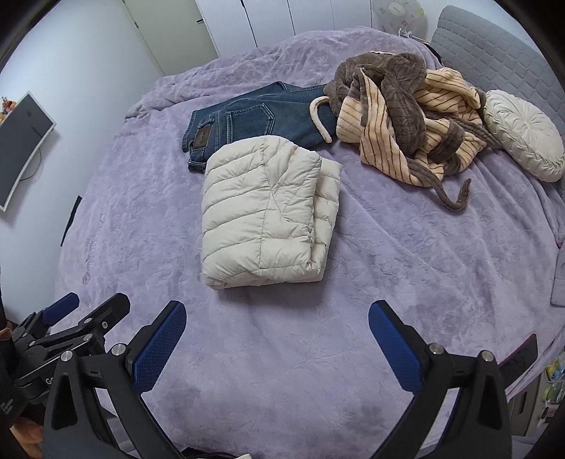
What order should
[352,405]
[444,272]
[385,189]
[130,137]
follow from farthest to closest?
[130,137], [385,189], [444,272], [352,405]

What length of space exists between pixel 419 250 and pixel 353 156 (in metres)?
0.273

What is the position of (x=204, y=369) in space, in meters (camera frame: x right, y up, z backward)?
(-0.132, -0.238, -0.336)

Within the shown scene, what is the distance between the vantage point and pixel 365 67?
35.2cm

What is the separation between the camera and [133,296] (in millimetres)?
427

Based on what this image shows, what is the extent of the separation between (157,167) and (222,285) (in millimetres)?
501

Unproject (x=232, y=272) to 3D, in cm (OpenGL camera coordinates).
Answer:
(-6.5, -4.6, -31.0)

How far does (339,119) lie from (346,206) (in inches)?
8.65

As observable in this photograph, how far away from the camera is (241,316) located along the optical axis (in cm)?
37.1

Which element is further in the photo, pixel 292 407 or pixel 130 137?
pixel 130 137

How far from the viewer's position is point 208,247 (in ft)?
1.109

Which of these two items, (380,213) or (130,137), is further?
(130,137)

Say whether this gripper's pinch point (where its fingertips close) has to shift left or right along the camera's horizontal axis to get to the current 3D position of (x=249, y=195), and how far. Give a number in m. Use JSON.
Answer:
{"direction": "left", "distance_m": 0.045}

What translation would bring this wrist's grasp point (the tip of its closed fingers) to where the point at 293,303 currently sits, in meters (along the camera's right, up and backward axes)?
(0.028, -0.072, -0.238)

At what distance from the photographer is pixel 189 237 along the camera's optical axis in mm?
464

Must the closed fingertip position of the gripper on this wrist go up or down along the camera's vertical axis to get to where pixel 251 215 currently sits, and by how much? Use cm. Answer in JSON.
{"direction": "up", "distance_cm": 7.6}

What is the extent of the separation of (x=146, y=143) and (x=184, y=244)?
0.566 meters

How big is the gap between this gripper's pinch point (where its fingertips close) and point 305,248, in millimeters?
162

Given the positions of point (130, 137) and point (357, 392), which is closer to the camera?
point (357, 392)

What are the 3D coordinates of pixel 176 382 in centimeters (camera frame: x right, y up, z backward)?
(-19.8, -27.8, -32.8)

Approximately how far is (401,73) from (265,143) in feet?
1.318

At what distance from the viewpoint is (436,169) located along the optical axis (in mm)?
396

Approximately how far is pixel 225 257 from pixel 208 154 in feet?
1.124

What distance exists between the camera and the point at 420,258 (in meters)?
0.352

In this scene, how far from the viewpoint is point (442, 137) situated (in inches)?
13.48

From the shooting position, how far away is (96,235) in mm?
542

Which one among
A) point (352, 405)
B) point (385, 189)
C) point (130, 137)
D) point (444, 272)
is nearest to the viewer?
point (352, 405)
